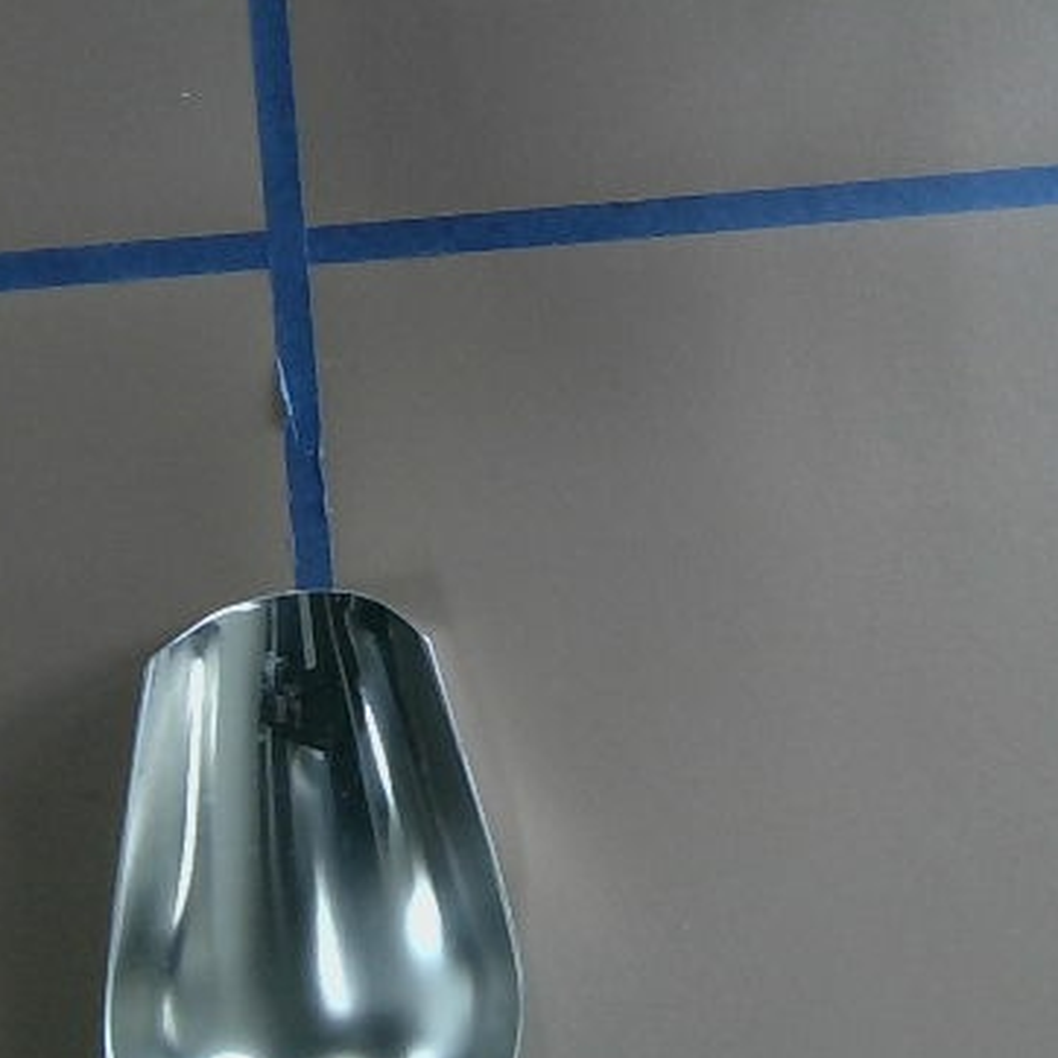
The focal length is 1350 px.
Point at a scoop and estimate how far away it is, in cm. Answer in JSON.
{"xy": [314, 1012], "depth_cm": 32.9}
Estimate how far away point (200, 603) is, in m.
0.354
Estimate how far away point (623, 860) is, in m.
0.356
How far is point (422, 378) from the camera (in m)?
0.353
